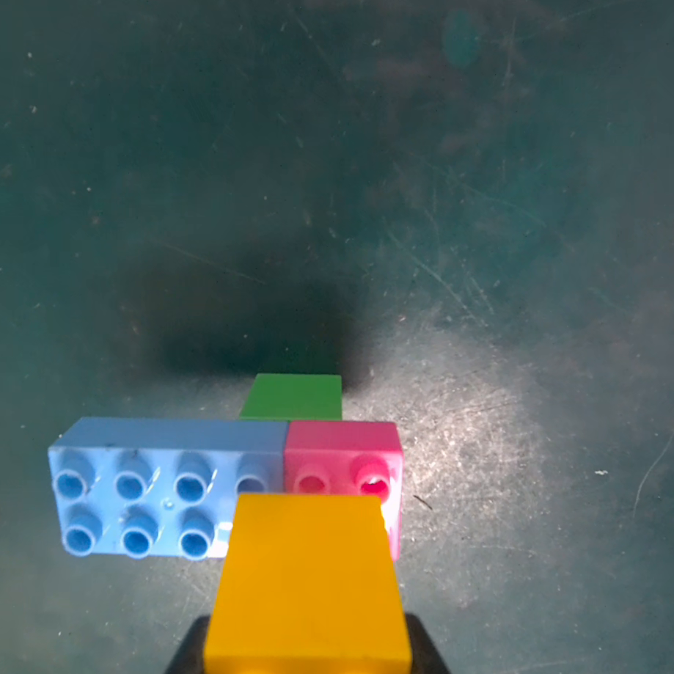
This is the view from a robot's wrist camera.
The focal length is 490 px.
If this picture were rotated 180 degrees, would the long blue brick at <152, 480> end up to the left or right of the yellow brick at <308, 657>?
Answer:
right
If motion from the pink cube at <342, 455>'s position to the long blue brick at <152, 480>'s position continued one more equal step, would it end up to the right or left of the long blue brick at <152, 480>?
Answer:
left
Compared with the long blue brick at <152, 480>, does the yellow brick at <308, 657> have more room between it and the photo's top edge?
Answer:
yes
